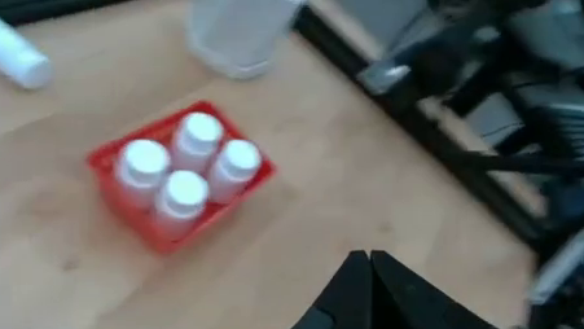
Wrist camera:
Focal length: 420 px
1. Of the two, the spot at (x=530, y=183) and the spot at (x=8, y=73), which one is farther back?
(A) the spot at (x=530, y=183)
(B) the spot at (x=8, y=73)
(A) the spot at (x=530, y=183)
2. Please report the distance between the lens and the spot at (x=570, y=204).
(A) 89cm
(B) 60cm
(A) 89cm
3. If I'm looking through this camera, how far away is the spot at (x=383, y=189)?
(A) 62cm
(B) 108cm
(A) 62cm
